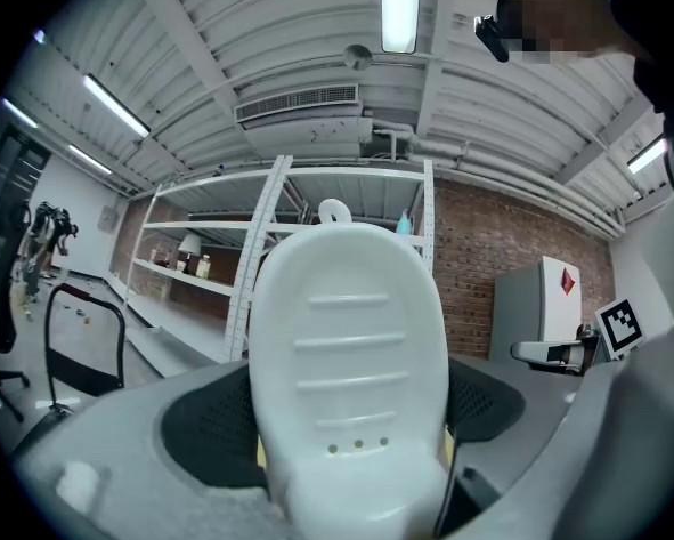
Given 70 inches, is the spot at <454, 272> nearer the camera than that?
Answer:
yes
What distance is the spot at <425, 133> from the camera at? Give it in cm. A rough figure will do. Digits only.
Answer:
121
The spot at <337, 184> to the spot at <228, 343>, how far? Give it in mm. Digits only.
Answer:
1192
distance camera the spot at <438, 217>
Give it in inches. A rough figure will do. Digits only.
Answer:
56
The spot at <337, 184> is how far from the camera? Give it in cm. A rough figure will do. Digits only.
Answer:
110
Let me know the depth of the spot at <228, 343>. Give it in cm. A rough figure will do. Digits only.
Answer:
84
